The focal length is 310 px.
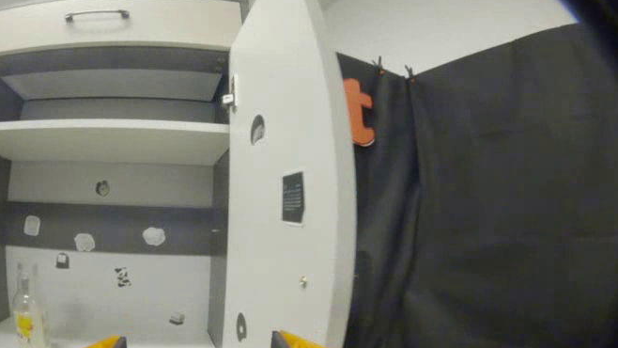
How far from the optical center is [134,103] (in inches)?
23.88

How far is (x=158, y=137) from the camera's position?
42.8 cm

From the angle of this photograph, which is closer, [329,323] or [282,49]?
[329,323]

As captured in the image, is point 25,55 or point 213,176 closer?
point 25,55

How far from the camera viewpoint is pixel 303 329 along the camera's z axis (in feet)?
0.603

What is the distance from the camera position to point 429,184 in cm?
112.0

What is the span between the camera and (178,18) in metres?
0.427

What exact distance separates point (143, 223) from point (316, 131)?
528 mm

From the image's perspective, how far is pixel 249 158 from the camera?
0.339 m

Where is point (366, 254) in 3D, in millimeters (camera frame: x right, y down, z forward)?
(208, 291, 979)

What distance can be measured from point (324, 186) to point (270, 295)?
5.14 inches

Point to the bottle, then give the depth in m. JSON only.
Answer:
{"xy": [30, 324], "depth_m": 0.257}

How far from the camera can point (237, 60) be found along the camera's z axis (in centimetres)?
41.7

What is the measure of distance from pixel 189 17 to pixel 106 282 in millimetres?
639

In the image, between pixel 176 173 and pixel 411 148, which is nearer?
pixel 176 173

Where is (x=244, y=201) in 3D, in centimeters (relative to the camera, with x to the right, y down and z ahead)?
(-7.5, 3.7, 34.7)

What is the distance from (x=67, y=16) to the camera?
32.5 centimetres

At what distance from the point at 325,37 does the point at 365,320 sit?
102.6 cm
